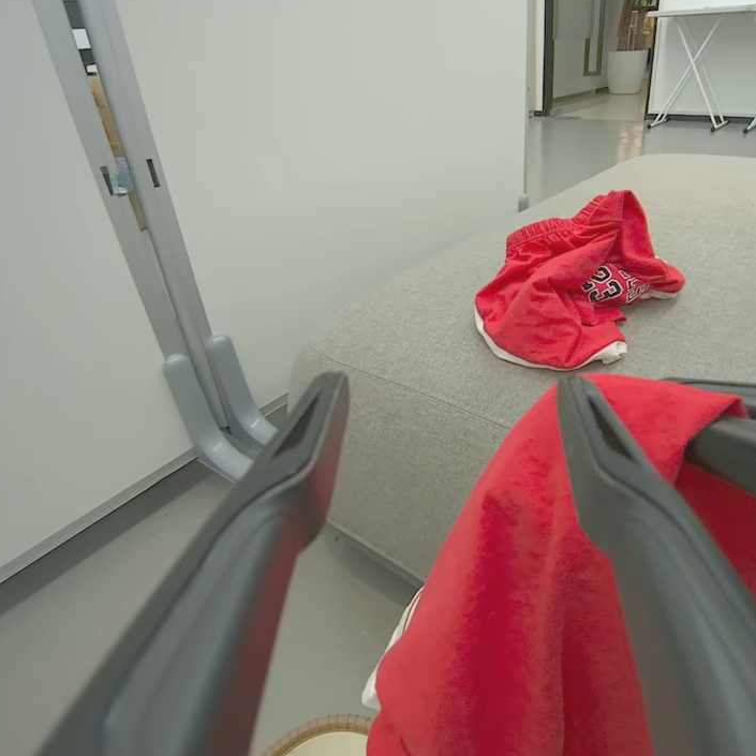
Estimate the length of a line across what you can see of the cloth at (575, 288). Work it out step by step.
Physical span ≈ 18.4 cm
Edges: (486, 342), (651, 244)
Span in the image = sqrt((651 - 486)^2 + (342 - 244)^2) = 192 px
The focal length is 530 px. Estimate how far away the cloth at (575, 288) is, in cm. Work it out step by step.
Distance from the camera = focal length * physical span / span in the image = 530 * 18.4 / 192 = 50.8 cm
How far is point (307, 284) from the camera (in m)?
0.91
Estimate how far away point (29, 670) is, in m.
0.60
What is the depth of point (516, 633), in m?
0.15
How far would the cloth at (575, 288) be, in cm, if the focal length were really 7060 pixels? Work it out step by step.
Distance from the camera = focal length * physical span / span in the image = 7060 * 18.4 / 192 = 676.6 cm
